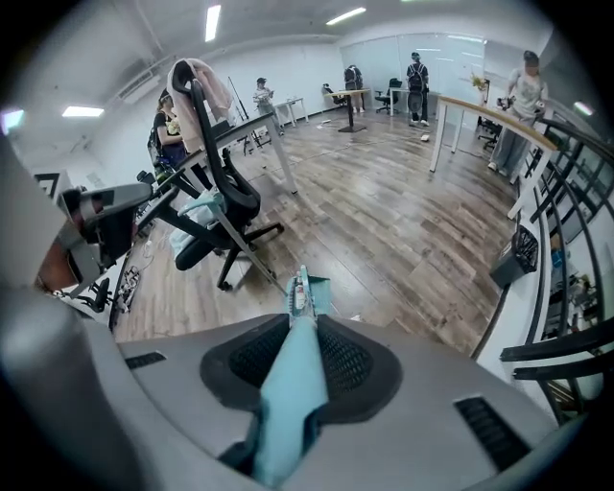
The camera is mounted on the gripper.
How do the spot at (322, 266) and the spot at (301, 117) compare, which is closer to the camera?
spot at (322, 266)

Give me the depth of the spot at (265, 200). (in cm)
152.4

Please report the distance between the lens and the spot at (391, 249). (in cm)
83.8

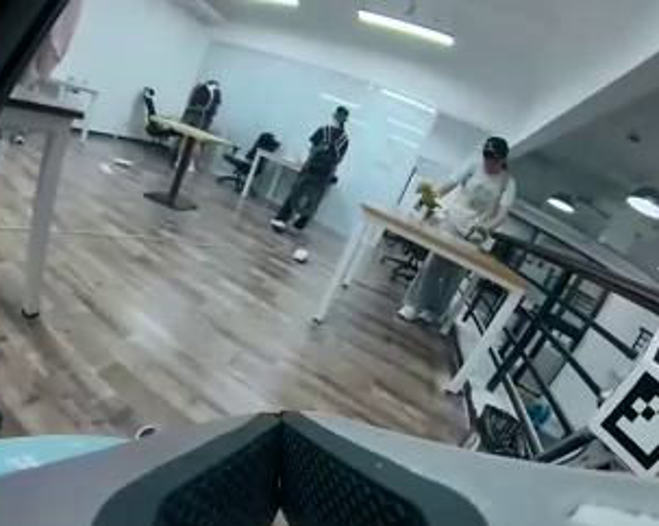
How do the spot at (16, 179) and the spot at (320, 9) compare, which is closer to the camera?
spot at (16, 179)

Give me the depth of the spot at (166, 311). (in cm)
138.6

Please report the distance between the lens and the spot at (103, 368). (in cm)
92.8

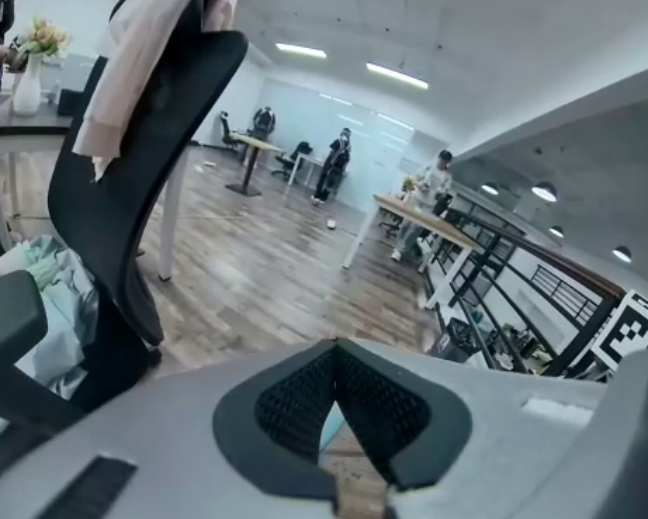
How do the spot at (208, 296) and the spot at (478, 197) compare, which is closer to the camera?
spot at (208, 296)

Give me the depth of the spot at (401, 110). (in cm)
406.4

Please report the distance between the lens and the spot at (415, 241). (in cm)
278.0

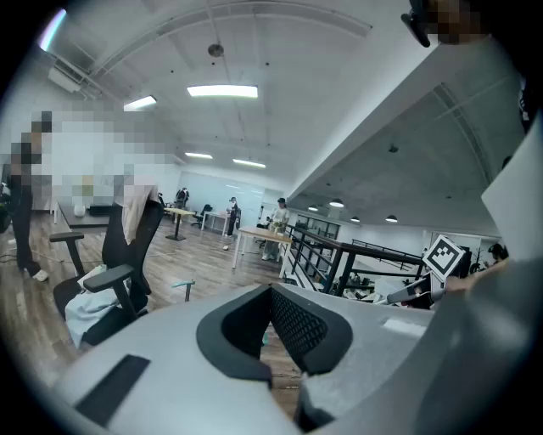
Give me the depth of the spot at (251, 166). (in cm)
569.9

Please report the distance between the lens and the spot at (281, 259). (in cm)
339.4

